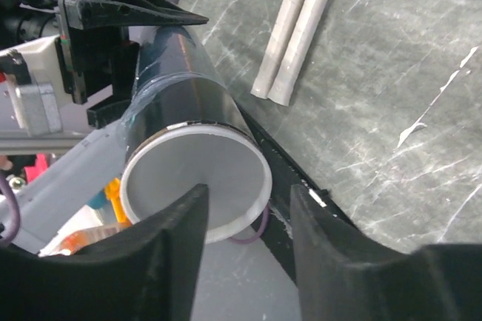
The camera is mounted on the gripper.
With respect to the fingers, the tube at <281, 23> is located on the right.
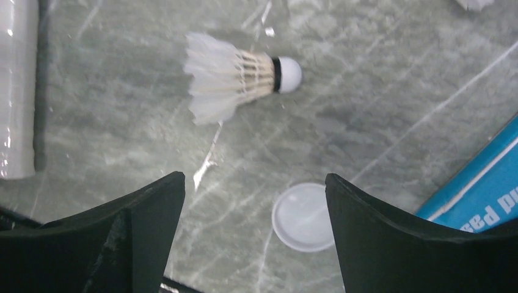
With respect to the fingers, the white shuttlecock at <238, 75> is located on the left.
